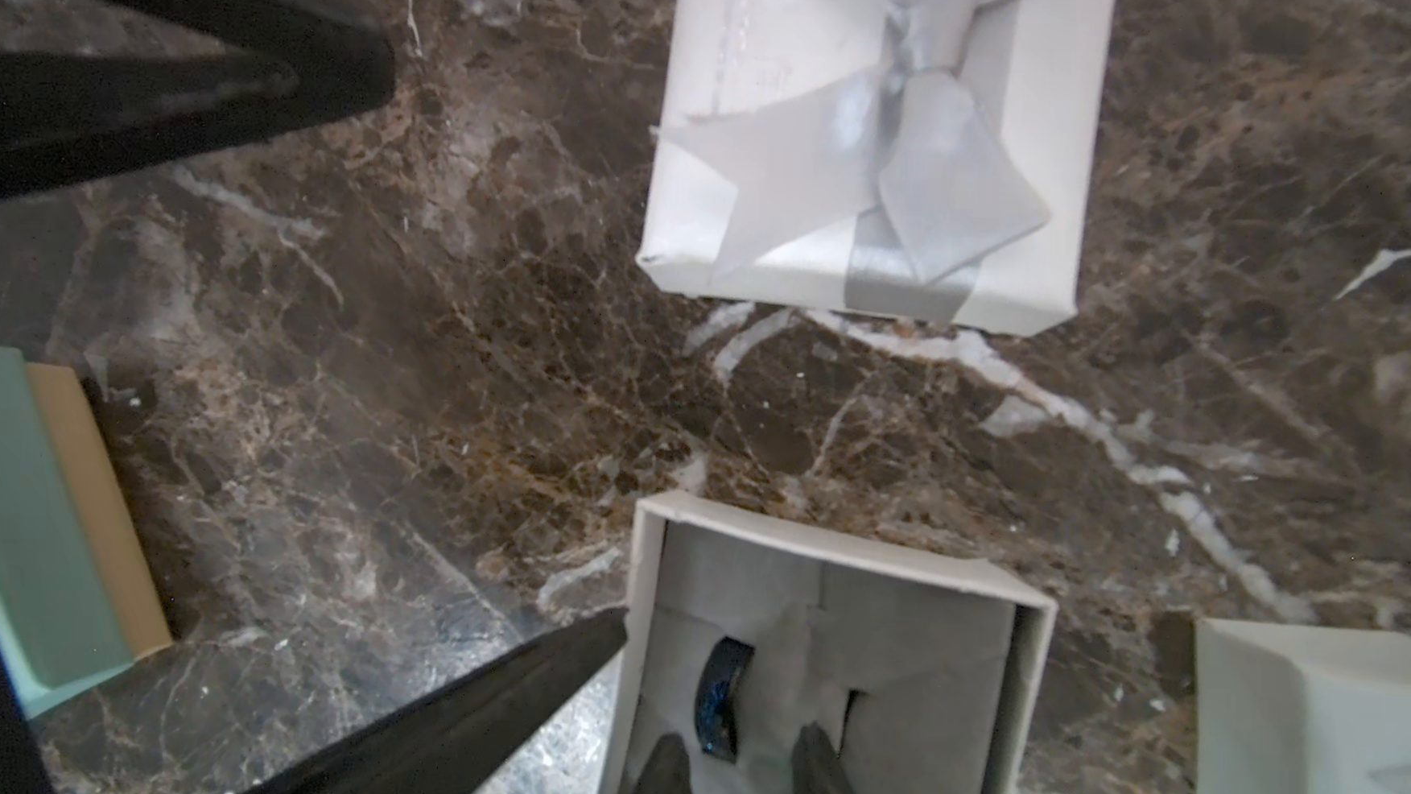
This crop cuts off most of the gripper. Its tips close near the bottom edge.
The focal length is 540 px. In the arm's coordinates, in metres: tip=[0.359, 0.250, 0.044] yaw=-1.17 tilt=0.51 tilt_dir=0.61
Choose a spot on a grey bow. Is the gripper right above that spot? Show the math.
Grey bow: at (883, 141)
Spot straight below the gripper: (746, 741)
Offset right in the picture: about 0.022 m
Offset up in the picture: about 0.096 m
Picture right, in the arm's axes = (cos(yaw), sin(yaw)) = (cos(-1.17), sin(-1.17)) = (0.390, -0.921)
Picture up, in the arm's axes = (-sin(yaw), cos(yaw)) = (0.921, 0.390)
Move = offset right * picture right + offset up * picture up = 0.022 * (0.390, -0.921) + 0.096 * (0.921, 0.390) = (0.097, 0.017) m
Target = tip + move = (0.359, 0.250) + (0.097, 0.017) = (0.456, 0.267) m
Length of the move = sqrt(0.097^2 + 0.017^2) = 0.098 m
Lined up (within 0.02 m)? 0.098 >= 0.02, so no
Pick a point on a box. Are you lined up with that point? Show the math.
Box: at (770, 37)
Spot straight below the gripper: (746, 741)
Offset right in the picture: about 0.005 m
Offset up in the picture: about 0.113 m
Picture right, in the arm's axes = (cos(yaw), sin(yaw)) = (cos(-1.17), sin(-1.17)) = (0.390, -0.921)
Picture up, in the arm's axes = (-sin(yaw), cos(yaw)) = (0.921, 0.390)
Move = offset right * picture right + offset up * picture up = 0.005 * (0.390, -0.921) + 0.113 * (0.921, 0.390) = (0.106, 0.039) m
Target = tip + move = (0.359, 0.250) + (0.106, 0.039) = (0.465, 0.289) m
Length of the move = sqrt(0.106^2 + 0.039^2) = 0.113 m
Lined up (within 0.02 m)? 0.113 >= 0.02, so no
